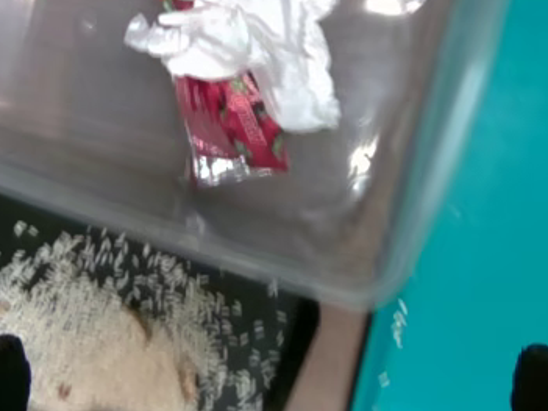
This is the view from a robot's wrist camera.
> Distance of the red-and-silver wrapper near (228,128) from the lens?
Around 29.1 cm.
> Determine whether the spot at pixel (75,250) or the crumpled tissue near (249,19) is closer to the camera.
The crumpled tissue near (249,19) is in front.
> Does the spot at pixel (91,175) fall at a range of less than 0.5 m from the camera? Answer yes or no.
yes
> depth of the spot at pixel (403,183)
Estimated at 30.2 cm.
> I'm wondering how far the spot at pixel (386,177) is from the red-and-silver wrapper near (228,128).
Estimated: 9.9 cm.
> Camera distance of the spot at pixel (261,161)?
Approximately 29.8 cm.
